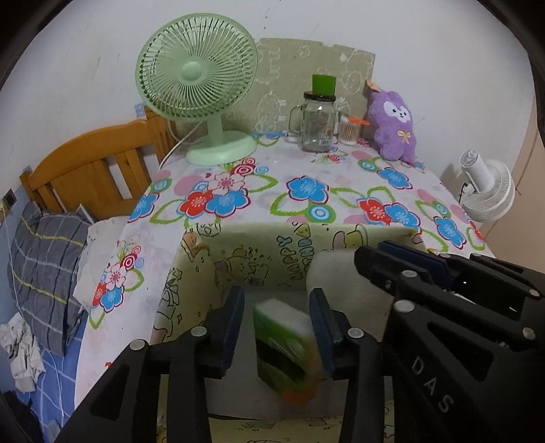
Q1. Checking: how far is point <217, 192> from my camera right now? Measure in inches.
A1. Around 13.7 inches.

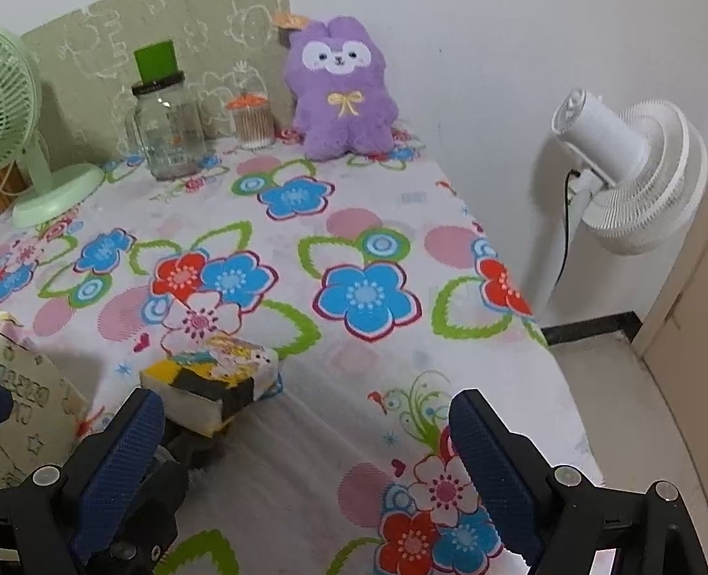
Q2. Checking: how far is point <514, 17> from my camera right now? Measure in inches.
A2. Around 19.7 inches.

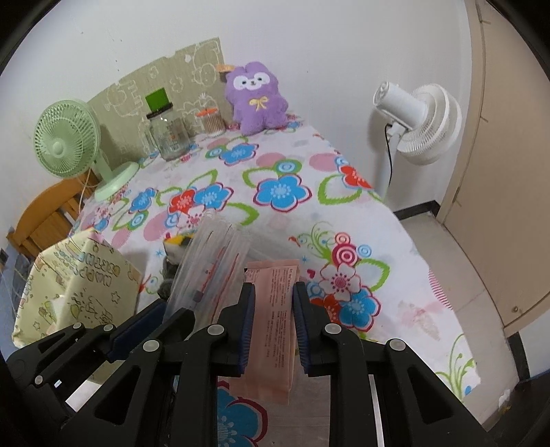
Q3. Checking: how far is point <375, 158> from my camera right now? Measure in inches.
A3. Around 29.4 inches.

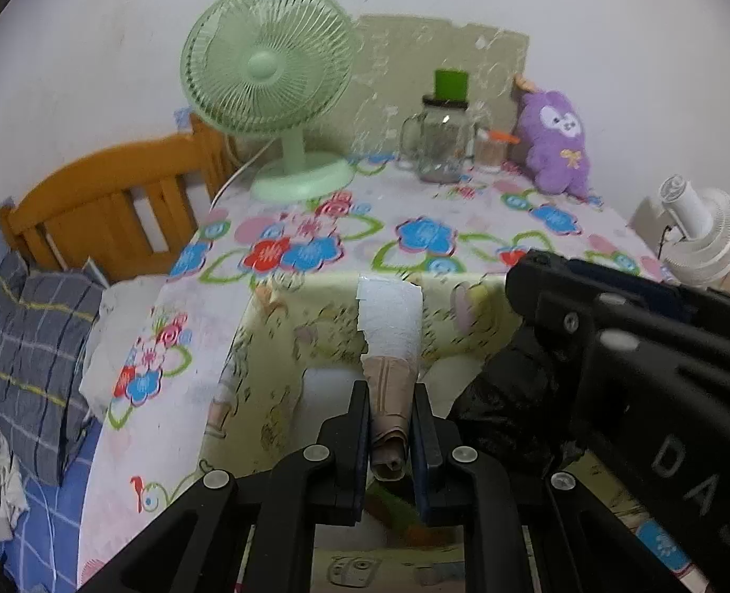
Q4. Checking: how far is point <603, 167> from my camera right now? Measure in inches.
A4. Around 22.7 inches.

